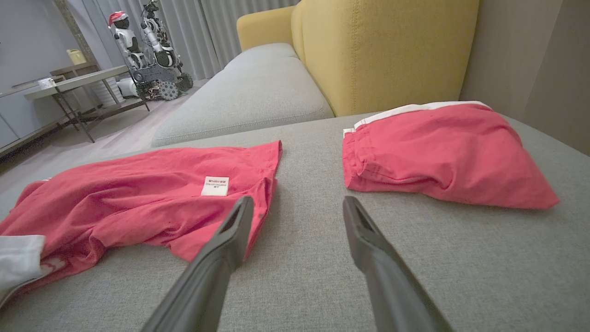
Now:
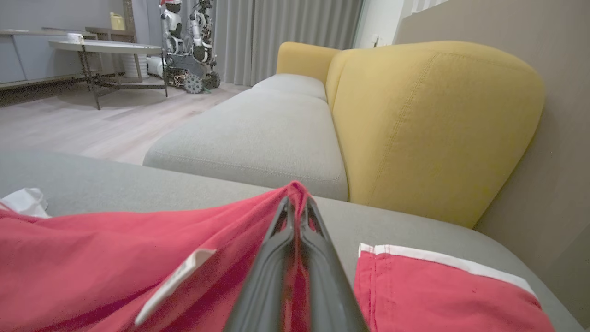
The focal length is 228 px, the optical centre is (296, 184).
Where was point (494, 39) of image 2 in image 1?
out of view
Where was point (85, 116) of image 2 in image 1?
[84, 152]
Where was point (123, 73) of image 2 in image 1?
[101, 104]
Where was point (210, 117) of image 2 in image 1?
[193, 100]
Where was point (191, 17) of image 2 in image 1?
[143, 26]
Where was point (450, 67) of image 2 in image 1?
out of view
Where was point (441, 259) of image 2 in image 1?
[405, 109]
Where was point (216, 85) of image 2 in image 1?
[191, 85]
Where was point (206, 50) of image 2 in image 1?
[168, 53]
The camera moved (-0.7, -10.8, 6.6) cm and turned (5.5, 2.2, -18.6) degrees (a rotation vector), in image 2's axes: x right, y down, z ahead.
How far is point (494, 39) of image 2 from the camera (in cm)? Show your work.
Match in image 1: out of view, so can't triangulate
Depth ≈ 60.9 cm
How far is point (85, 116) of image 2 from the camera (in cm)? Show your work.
Match in image 1: (84, 152)
Lens distortion: too large to triangulate
Depth ≈ 154.8 cm
